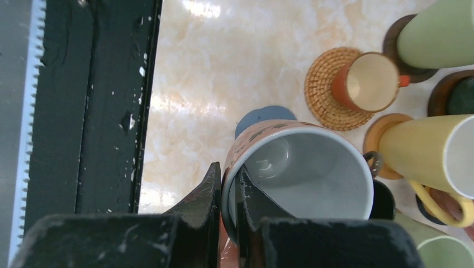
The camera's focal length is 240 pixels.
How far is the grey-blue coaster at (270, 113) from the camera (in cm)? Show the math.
True size ≈ 7.1 cm
Edge pixels: (236, 126), (289, 110)
Size in the image = √((289 - 236)² + (126 - 110)²) = 55 px
Distance = focal length × true size / size in the image = 240 × 7.1 / 55 = 31.0 cm
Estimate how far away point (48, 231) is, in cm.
3.2
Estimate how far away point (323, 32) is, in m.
0.310
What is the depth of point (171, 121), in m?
0.296
